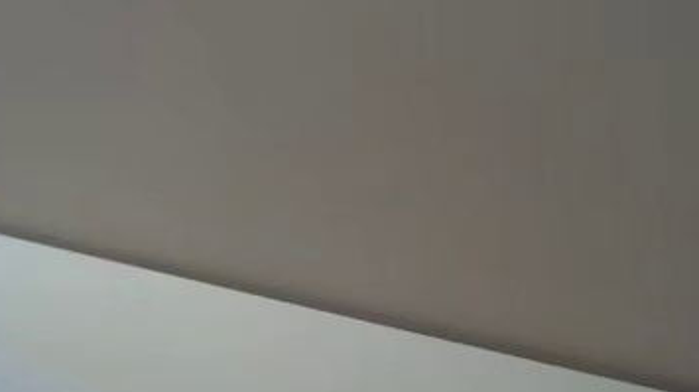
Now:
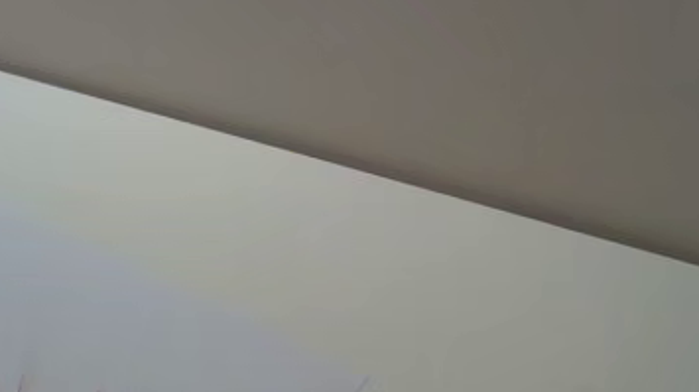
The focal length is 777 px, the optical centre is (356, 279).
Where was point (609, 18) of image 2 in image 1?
[567, 185]
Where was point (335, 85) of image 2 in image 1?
[331, 245]
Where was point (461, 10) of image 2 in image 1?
[439, 182]
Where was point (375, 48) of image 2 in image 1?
[365, 214]
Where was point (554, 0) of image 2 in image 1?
[518, 172]
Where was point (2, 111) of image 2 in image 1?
[35, 285]
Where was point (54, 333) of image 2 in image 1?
out of view
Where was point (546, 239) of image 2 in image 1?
[527, 377]
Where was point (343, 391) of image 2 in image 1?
out of view
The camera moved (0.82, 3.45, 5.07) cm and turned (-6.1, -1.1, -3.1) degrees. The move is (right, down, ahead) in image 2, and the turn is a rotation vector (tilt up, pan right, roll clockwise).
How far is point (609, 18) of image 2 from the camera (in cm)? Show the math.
Match in image 1: (567, 185)
Lens distortion: small
Without the rotation = (567, 185) rotated by (6.1, 1.1, 3.1) degrees = (594, 111)
Disparity in y = 111 - 18 = 93 px
Pixels from centre = 111 - 279 = -168 px
Depth = (focal length * move down - pixels from centre * move ahead) / disparity = (777 * 3.45 - (-168) * 5.07) / 93 = (2680.65 - (-851.76)) / 93 = 3532.41 / 93 = 38.0 cm
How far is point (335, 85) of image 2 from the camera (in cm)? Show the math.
Match in image 1: (331, 245)
Lens distortion: small
Without the rotation = (331, 245) rotated by (6.1, 1.1, 3.1) degrees = (350, 161)
Disparity in y = 161 - 85 = 76 px
Pixels from centre = 161 - 279 = -118 px
Depth = (focal length * move down - pixels from centre * move ahead) / disparity = (777 * 3.45 - (-118) * 5.07) / 76 = (2680.65 - (-598.26)) / 76 = 3278.91 / 76 = 43.1 cm
